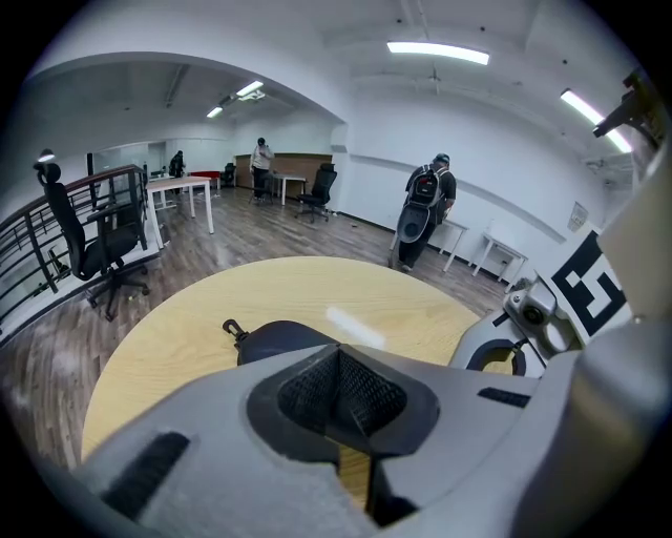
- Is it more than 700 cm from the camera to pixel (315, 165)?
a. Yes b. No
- b. No
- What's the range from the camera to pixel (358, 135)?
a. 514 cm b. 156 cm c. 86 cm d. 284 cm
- d. 284 cm
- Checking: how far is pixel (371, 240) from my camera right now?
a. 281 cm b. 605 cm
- a. 281 cm
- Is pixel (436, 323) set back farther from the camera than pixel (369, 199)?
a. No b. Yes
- a. No
